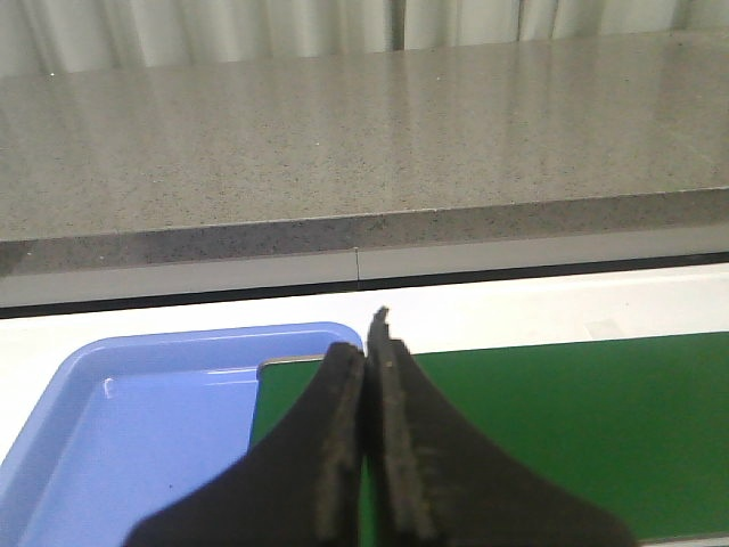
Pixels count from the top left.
Which is at less depth: the blue tray near <137, 421> or the point at <305, 286>?
Answer: the blue tray near <137, 421>
camera to the point at <138, 417> distance pls
Answer: about 475 millimeters
Check whether the distance from the camera to the point at <219, 456> is below 300 millimeters.
Answer: no
The point at <14, 91> is it farther from camera than the point at <649, 458>?
Answer: yes
distance from the point at <305, 286> to the blue tray near <137, 421>?
Answer: about 215 millimeters
